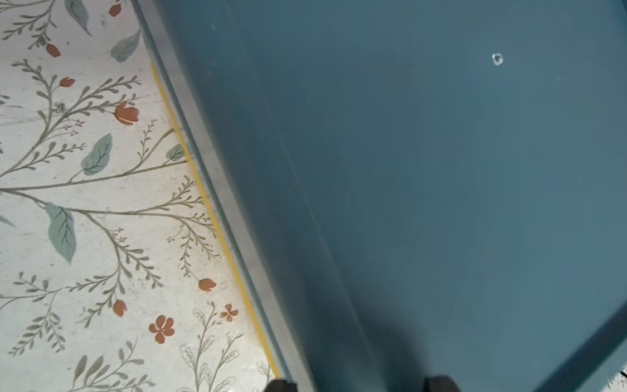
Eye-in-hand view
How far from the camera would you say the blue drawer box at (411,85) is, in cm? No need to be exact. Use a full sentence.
The blue drawer box at (411,85) is at a depth of 11 centimeters.
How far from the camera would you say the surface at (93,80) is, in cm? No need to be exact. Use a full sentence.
The surface at (93,80) is at a depth of 29 centimeters.
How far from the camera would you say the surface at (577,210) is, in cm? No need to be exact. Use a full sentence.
The surface at (577,210) is at a depth of 12 centimeters.
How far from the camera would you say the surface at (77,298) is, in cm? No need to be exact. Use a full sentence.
The surface at (77,298) is at a depth of 28 centimeters.
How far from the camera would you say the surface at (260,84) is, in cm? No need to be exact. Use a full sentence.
The surface at (260,84) is at a depth of 9 centimeters.
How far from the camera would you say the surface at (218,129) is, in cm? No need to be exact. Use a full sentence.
The surface at (218,129) is at a depth of 9 centimeters.
